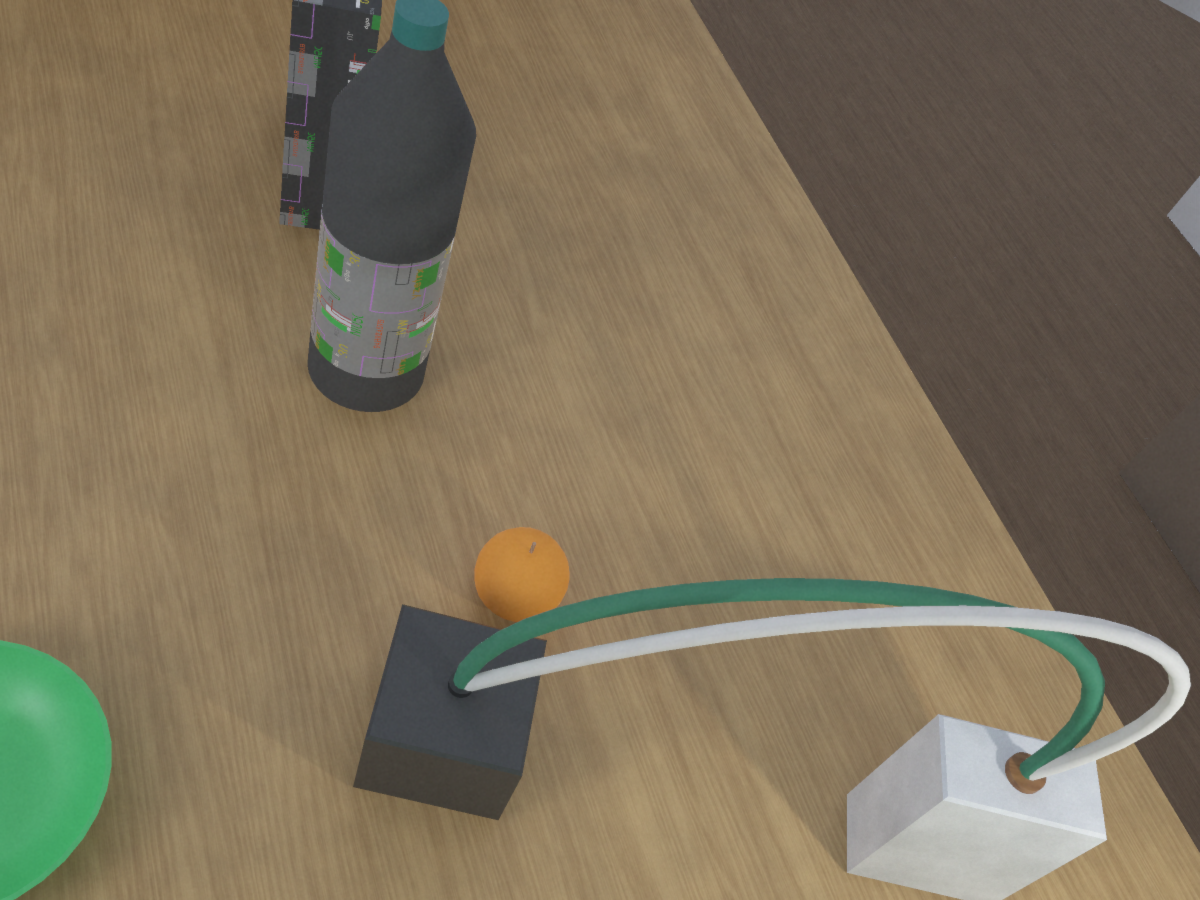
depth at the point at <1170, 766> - 1.9 m
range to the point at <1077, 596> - 2.1 m
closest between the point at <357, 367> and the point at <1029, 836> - the point at <1029, 836>
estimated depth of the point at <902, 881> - 0.8 m
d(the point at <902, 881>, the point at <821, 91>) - 2.4 m
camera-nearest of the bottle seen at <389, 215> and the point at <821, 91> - the bottle seen at <389, 215>
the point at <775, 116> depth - 2.7 m
